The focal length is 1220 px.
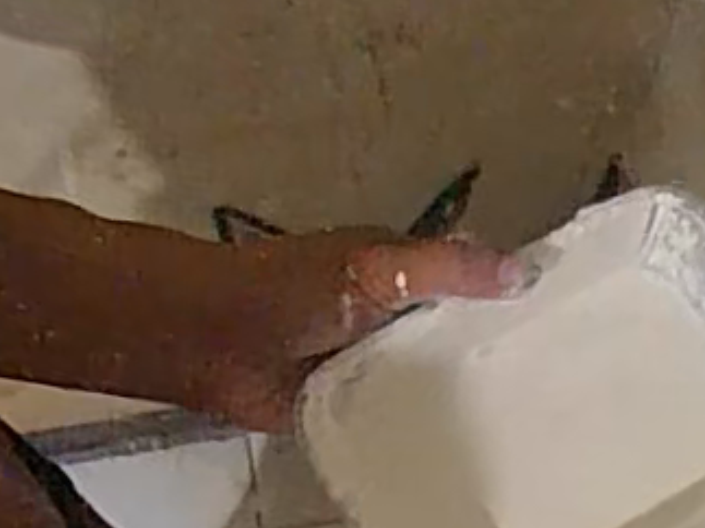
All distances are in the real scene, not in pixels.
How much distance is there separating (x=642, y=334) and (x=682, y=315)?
1.6cm

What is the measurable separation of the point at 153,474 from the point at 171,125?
2.228 ft

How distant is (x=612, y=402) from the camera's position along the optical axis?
452 mm

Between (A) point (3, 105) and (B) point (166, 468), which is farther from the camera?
(B) point (166, 468)

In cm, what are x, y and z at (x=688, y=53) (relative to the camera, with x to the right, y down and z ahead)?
(23.2, -14.6, 83.6)

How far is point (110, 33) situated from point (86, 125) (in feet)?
0.235

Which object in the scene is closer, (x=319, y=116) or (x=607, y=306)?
(x=607, y=306)

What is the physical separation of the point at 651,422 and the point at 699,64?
454 mm

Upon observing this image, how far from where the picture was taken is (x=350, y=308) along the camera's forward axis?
16.65 inches

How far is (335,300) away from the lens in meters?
0.423

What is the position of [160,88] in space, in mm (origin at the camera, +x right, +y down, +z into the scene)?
(-126, -116, 818)

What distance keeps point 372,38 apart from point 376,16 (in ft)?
0.064

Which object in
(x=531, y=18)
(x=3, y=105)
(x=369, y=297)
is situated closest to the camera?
(x=369, y=297)

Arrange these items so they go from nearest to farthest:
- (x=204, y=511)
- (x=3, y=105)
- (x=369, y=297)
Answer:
(x=369, y=297) < (x=3, y=105) < (x=204, y=511)

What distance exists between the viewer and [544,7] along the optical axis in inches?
33.56

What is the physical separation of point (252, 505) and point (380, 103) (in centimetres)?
66.8

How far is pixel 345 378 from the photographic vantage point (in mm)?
419

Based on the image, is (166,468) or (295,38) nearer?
(295,38)

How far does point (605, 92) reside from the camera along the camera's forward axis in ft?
2.940

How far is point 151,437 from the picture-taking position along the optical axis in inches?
54.84

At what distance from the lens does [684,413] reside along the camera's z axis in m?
0.448

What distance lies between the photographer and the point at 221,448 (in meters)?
1.412

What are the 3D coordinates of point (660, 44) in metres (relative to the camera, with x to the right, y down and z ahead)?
(0.213, -0.152, 0.839)
